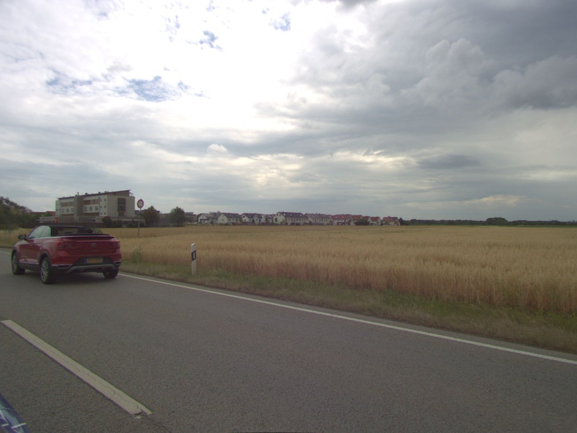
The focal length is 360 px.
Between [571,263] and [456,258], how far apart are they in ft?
7.07

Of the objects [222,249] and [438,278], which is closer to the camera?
[438,278]

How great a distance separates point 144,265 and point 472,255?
7.93m

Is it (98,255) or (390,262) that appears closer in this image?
(98,255)

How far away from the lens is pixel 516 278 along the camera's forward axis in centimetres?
645

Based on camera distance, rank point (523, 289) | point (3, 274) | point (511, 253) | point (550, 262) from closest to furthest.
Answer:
point (523, 289) → point (550, 262) → point (511, 253) → point (3, 274)

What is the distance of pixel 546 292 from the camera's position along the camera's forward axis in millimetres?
6050

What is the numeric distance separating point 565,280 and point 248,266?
7.31m

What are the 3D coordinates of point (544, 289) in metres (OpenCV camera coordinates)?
(4.25, 1.18, 6.16)

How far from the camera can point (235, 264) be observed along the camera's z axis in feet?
36.4

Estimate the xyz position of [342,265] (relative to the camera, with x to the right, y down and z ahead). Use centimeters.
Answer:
(131, 115, 880)

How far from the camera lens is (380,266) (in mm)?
7934

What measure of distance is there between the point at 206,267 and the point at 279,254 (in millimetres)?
2398

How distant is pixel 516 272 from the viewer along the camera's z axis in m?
6.45

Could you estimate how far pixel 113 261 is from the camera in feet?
25.8

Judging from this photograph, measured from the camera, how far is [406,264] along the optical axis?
8378 millimetres

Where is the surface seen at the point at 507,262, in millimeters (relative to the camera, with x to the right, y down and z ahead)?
(4760, 973, 8046)

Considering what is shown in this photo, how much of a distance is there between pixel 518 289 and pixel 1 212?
137 ft

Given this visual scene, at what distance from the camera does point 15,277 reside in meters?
10.0

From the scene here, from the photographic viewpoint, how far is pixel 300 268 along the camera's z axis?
30.1 ft

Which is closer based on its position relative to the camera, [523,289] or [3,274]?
[523,289]

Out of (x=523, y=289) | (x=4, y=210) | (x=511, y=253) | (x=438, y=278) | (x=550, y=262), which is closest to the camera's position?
(x=523, y=289)

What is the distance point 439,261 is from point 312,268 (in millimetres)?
3095
